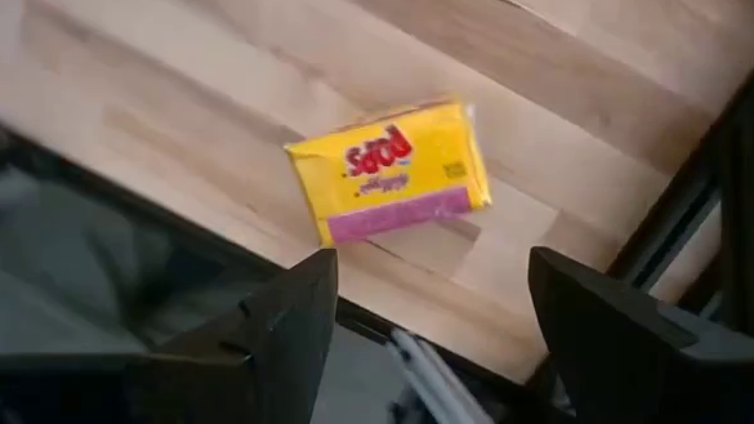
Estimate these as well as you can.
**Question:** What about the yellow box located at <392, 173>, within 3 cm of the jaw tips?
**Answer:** No.

